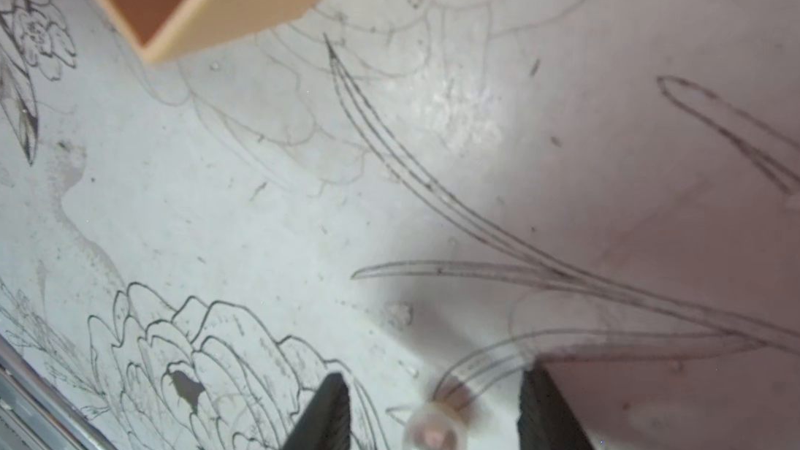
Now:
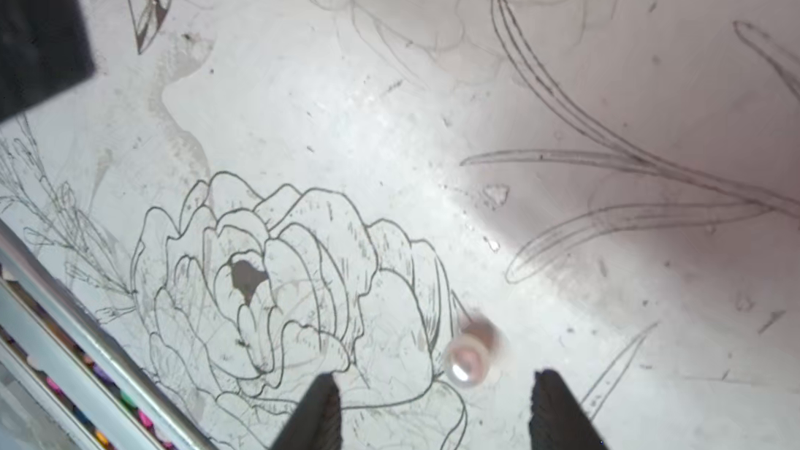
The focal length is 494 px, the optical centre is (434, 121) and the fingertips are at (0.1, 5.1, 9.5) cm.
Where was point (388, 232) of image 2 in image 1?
[300, 350]
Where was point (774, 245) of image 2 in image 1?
[774, 391]
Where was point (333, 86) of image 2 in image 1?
[202, 191]
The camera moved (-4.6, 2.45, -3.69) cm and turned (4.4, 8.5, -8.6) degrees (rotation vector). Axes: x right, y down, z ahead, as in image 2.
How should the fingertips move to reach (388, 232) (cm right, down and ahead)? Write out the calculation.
Match in image 1: (300, 350)
Lens distortion: small
Without the rotation = (300, 350) rotated by (-4.4, -8.5, 8.6) degrees = (170, 382)
Disparity in x = 170 - 388 = -218 px
Pixels from centre = 170 - 434 = -264 px
Depth = (focal length * move right - pixels from centre * move ahead) / disparity = (494 * (-4.6) - (-264) * (-3.69)) / (-218) = (-2272.4 - 974.16) / (-218) = -3246.56 / (-218) = 14.9 cm
Right of the camera ~ -1.4 cm
Down from the camera ~ 3.1 cm
Offset = (right, down, depth) - fingertips = (-1.4, 3.1, 14.9) - (0.1, 5.1, 9.5) = (-1.5, -2.0, 5.4) cm
Between the fingers? no
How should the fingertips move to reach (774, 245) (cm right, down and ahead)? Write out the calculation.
Match in image 1: (774, 391)
Lens distortion: small
Without the rotation = (774, 391) rotated by (-4.4, -8.5, 8.6) degrees = (645, 460)
Disparity in y = 460 - 245 = 215 px
Pixels from centre = 460 - 121 = 339 px
Depth = (focal length * move down - pixels from centre * move ahead) / disparity = (494 * 2.45 - 339 * (-3.69)) / 215 = (1210.3 - (-1250.91)) / 215 = 2461.21 / 215 = 11.4 cm
Right of the camera ~ 7.9 cm
Down from the camera ~ 2.7 cm
Offset = (right, down, depth) - fingertips = (7.9, 2.7, 11.4) - (0.1, 5.1, 9.5) = (7.8, -2.4, 1.9) cm
Between the fingers? no
